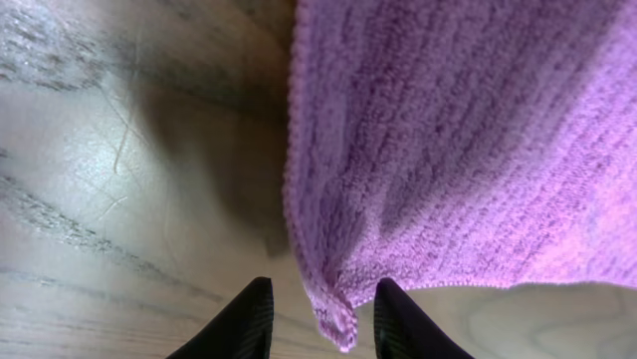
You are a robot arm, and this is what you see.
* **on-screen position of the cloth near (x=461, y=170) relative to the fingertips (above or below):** Above.
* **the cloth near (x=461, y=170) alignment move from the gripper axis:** Right: 4.5 centimeters, up: 3.1 centimeters.
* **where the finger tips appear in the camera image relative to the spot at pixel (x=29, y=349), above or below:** Above.
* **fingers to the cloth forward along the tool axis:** 2.1 centimeters.
